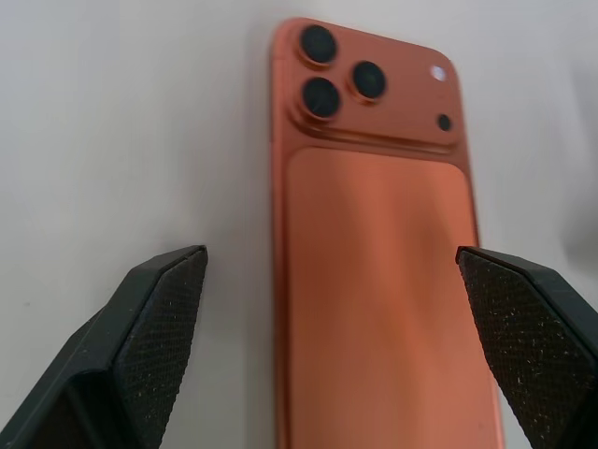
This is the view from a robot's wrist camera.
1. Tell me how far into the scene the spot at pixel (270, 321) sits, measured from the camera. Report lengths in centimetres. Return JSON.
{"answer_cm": 10.1}
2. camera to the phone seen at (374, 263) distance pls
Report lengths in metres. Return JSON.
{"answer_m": 0.105}
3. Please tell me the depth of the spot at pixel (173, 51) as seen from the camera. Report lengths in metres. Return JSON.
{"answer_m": 0.108}
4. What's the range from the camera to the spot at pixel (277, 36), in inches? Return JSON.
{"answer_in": 4.3}
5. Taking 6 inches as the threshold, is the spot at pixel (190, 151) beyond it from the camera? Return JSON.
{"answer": false}
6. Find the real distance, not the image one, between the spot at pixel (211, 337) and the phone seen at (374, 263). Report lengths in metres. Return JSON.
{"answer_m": 0.049}
